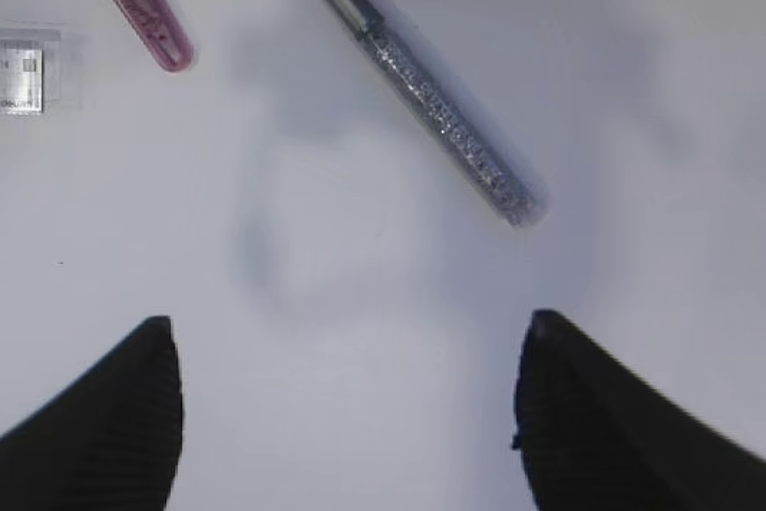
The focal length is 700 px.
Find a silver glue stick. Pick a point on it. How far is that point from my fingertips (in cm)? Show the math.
Where the fingertips would meet: at (345, 334), depth ≈ 12.1 cm
Silver glue stick: at (429, 95), depth ≈ 27.2 cm
Ahead = object depth - fingertip depth = 27.2 - 12.1 = 15.1 cm
Right of the fingertips ≈ 3.1 cm
Down from the fingertips ≈ -6.1 cm
Straight-line distance = √(ahead² + right² + down²) = √(15.1² + 3.1² + (-6.1)²) = 16.6 cm
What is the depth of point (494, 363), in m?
0.289
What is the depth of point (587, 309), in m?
0.286
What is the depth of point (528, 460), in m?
0.115
